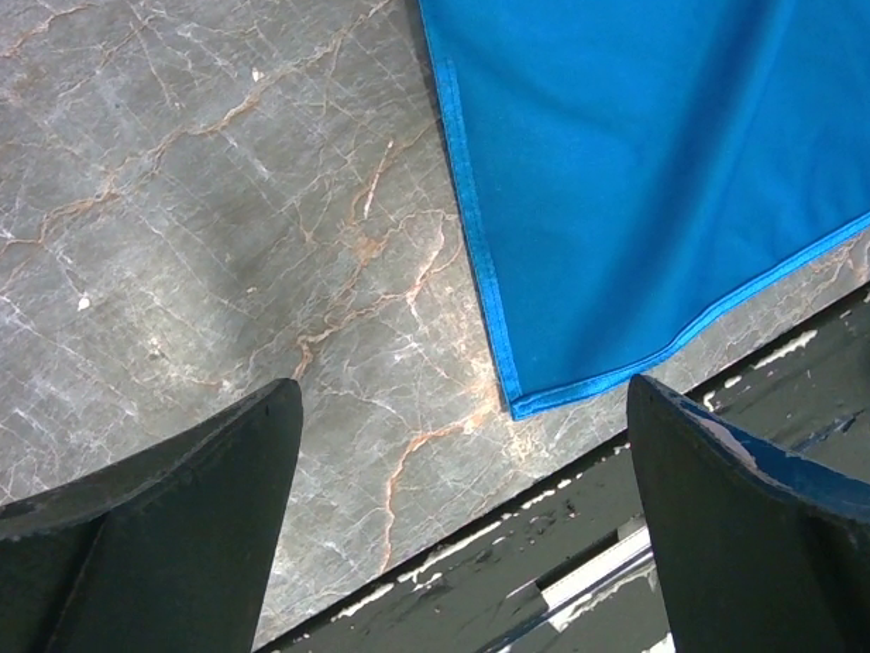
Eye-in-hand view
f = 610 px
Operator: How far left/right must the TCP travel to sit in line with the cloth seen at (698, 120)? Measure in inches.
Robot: Just about 4.5in to the right.
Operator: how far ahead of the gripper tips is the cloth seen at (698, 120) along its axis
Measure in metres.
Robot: Close to 0.179m.
